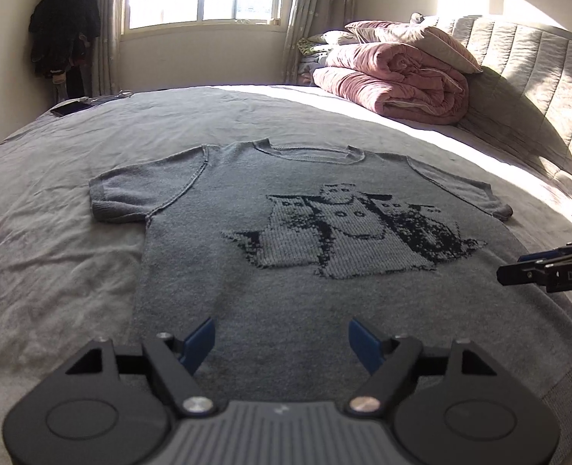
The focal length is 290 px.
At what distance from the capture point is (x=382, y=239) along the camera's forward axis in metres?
0.260

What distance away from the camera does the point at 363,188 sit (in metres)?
0.356

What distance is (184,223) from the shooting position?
256mm

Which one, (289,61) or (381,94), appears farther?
(289,61)

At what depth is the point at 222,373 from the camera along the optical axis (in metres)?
0.141

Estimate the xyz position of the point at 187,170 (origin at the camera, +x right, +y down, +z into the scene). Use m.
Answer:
(-0.130, -0.084, 0.359)

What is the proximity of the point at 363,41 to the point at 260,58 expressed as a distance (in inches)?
48.49

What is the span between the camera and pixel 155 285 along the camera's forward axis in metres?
0.188

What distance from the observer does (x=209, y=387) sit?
13.4 centimetres

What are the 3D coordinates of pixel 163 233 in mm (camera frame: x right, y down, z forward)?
(-109, 0, 240)

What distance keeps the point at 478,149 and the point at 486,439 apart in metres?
0.991

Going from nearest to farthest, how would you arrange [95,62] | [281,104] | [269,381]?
[269,381]
[281,104]
[95,62]

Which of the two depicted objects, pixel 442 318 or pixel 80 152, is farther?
pixel 80 152

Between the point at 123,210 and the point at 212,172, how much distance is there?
138mm

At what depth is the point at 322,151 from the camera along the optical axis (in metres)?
0.471

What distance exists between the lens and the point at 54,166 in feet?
1.236

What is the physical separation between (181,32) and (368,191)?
2427 mm

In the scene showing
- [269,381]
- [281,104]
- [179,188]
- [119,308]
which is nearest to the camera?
[269,381]

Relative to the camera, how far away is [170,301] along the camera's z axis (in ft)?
0.586

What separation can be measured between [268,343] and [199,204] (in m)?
0.179

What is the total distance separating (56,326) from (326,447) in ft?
0.641

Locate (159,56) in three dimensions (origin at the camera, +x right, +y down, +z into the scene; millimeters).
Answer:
(-1040, -1504, 1900)

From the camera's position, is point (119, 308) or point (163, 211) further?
point (163, 211)
